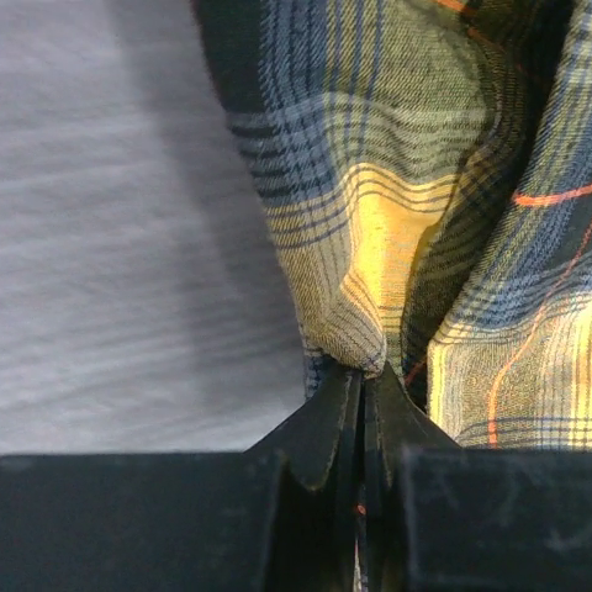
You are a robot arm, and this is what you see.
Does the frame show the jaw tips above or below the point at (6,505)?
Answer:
above
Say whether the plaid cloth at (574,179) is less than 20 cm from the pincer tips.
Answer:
yes
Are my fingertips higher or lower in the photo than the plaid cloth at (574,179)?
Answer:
lower
